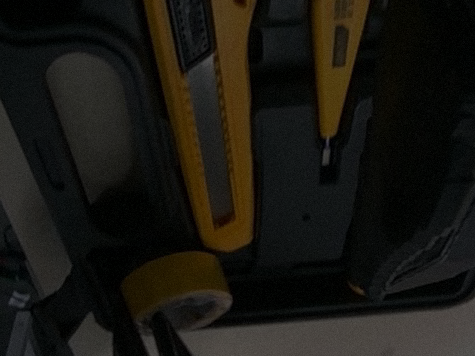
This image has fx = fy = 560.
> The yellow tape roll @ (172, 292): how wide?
4.2 centimetres
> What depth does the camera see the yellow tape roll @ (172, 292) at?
22.9 centimetres
